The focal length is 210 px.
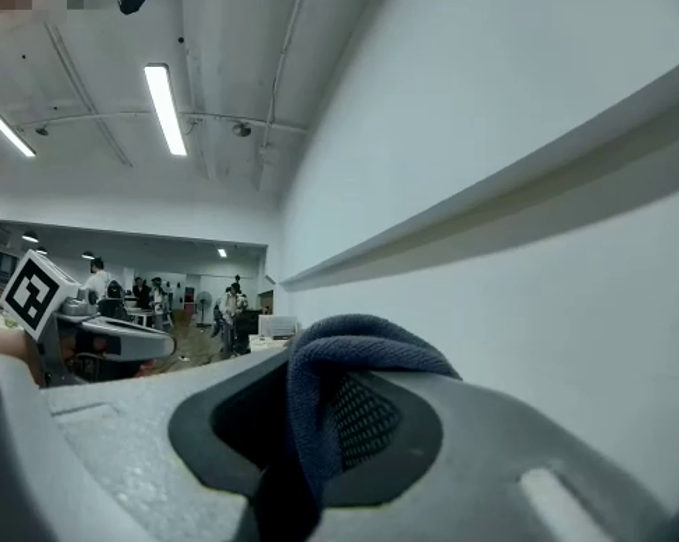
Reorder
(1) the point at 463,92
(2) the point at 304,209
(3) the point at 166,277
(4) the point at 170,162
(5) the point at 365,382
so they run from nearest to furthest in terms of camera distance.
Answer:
(5) the point at 365,382
(1) the point at 463,92
(2) the point at 304,209
(4) the point at 170,162
(3) the point at 166,277

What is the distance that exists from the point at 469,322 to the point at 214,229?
3232 mm

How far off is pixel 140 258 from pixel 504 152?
561.4cm

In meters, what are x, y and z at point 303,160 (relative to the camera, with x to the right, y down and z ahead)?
(-0.382, -1.204, 2.098)

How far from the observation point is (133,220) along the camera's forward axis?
2.234 m

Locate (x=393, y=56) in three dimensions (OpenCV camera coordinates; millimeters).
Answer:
(287, -984, 694)

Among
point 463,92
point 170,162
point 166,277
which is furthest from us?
point 166,277

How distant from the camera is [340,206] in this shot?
1.210 metres

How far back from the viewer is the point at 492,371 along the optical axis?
1.845 feet

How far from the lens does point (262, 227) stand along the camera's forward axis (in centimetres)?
311.4

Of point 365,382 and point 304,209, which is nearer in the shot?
point 365,382

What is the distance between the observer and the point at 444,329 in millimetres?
747

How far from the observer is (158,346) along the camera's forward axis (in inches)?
6.87

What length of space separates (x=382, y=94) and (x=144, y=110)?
8.996 feet

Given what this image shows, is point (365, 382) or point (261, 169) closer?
point (365, 382)

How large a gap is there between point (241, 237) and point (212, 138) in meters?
1.469

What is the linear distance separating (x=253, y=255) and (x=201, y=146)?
275.5 centimetres

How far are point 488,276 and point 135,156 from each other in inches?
166.60

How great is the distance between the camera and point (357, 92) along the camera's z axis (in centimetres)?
101.2

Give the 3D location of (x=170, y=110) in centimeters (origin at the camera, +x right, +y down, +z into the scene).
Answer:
(-152.8, -145.3, 124.8)

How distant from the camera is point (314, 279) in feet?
6.784

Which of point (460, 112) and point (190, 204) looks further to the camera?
point (190, 204)

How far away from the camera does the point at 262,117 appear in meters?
1.929
